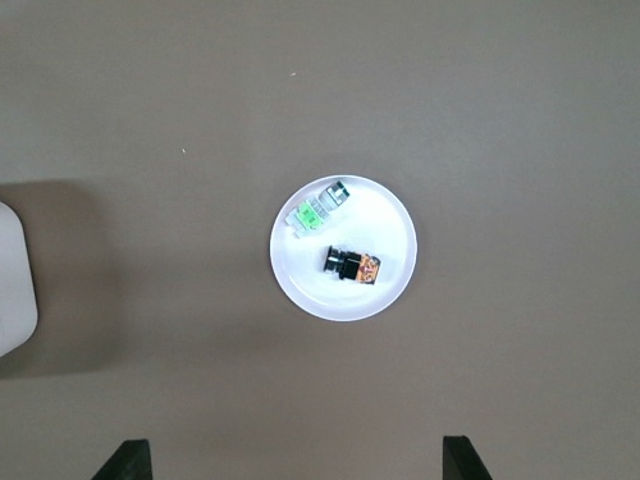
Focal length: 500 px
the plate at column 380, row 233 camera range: 25 inches
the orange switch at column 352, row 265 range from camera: 24 inches
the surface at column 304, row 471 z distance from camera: 26 inches
